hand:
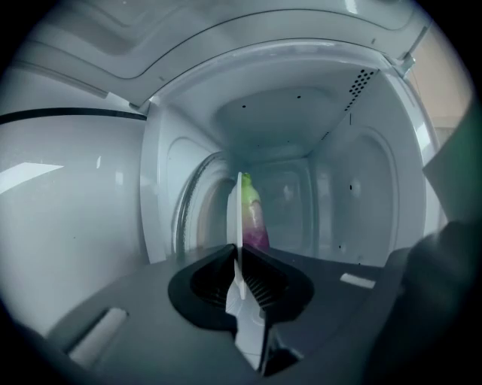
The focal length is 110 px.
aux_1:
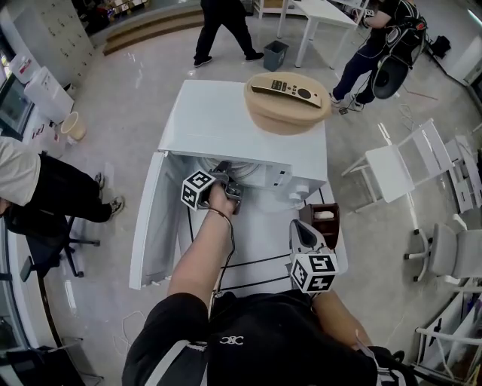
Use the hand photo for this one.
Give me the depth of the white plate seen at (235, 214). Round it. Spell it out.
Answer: twelve centimetres
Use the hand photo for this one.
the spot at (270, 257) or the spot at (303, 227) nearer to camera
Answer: the spot at (270, 257)
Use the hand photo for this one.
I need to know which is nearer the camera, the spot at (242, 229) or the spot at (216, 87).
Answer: the spot at (216, 87)
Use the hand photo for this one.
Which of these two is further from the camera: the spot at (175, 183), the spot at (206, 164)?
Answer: the spot at (206, 164)
